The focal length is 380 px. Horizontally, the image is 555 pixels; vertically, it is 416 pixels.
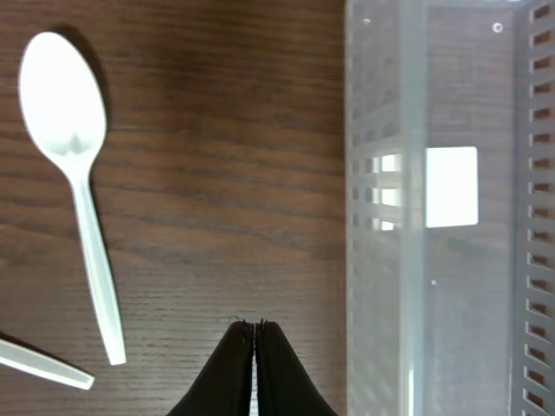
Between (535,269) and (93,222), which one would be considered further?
(535,269)

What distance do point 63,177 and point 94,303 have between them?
68 millimetres

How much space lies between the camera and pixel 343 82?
0.691 ft

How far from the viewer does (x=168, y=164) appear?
195mm

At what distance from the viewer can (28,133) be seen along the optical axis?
180 mm

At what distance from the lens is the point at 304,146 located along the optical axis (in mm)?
209

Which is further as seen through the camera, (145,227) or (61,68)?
(145,227)

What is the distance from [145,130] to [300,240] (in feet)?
0.336

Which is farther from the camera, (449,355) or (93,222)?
(449,355)

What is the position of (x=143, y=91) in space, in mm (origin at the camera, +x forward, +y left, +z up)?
(190, 69, 60)

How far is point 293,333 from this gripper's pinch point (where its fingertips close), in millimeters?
126

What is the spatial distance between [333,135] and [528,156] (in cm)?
11.7

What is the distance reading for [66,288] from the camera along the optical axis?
0.619 ft

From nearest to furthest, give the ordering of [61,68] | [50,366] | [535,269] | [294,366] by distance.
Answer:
[294,366] → [61,68] → [50,366] → [535,269]

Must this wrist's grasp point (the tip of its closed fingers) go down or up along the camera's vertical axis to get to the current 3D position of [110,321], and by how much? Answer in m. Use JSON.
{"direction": "down", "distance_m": 0.027}

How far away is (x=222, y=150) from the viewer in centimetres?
20.0

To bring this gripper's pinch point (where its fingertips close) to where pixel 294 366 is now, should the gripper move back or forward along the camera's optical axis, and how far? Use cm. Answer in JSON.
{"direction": "back", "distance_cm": 2.6}

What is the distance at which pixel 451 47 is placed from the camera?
0.219m

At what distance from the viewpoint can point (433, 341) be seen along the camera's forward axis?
23.0 cm

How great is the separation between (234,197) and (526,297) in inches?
7.27

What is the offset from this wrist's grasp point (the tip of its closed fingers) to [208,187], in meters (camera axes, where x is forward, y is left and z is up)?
(0.105, 0.029, 0.045)

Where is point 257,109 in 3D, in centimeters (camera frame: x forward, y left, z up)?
(20.2, 1.1, 5.3)

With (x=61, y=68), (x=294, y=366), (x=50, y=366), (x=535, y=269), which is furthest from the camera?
(x=535, y=269)

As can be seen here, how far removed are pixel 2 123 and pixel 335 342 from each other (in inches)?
8.41

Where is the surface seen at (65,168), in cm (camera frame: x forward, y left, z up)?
(17.8, 10.5, 2.0)

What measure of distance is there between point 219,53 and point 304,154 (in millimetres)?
70

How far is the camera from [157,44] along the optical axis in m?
0.190
